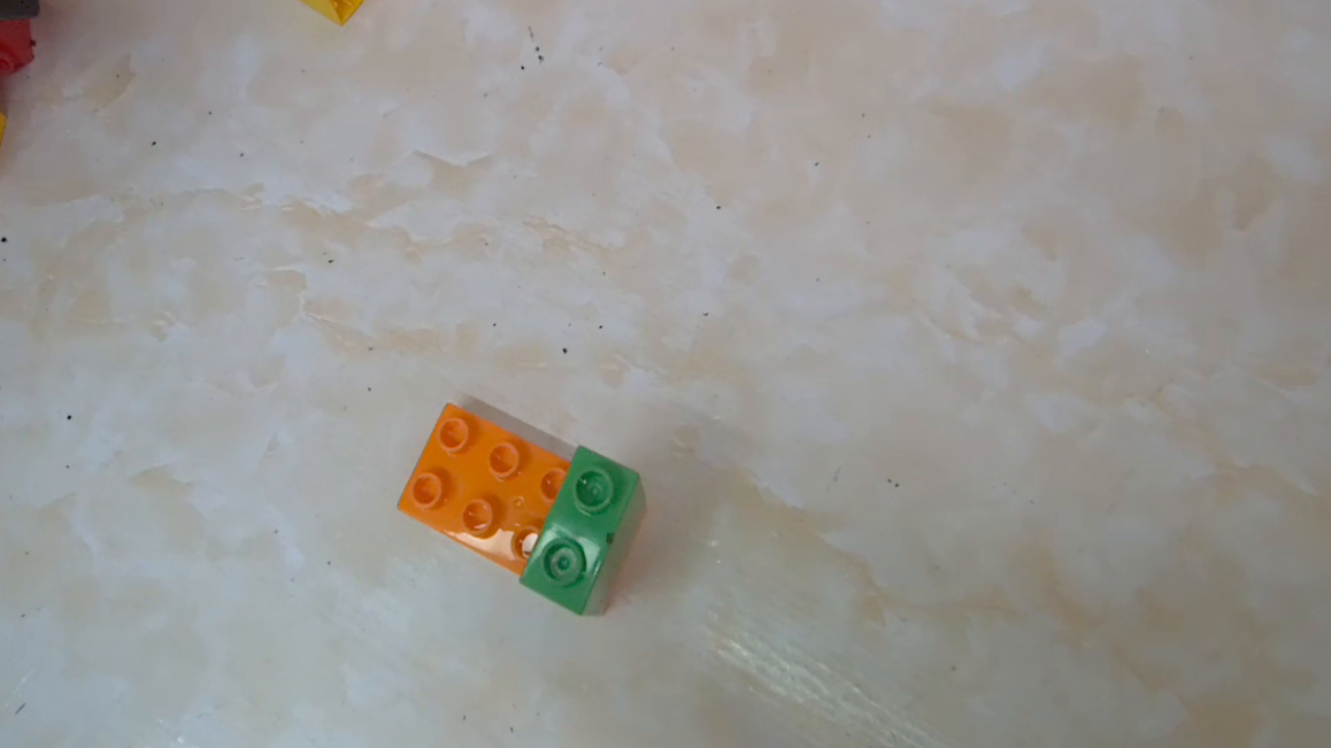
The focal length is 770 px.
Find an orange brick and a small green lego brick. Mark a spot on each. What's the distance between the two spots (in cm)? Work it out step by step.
Orange brick: at (484, 484), depth: about 21.5 cm
Small green lego brick: at (599, 508), depth: about 17.2 cm
Offset across the image: about 3.0 cm
Depth offset = 21.5 - 17.2 = 4.3 cm
Distance = sqrt(offset across the image^2 + depth offset^2) = sqrt(3.0^2 + 4.3^2) = 5.2 cm
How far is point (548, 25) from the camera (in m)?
0.270
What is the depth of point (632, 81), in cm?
25.9
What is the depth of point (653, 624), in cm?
20.9
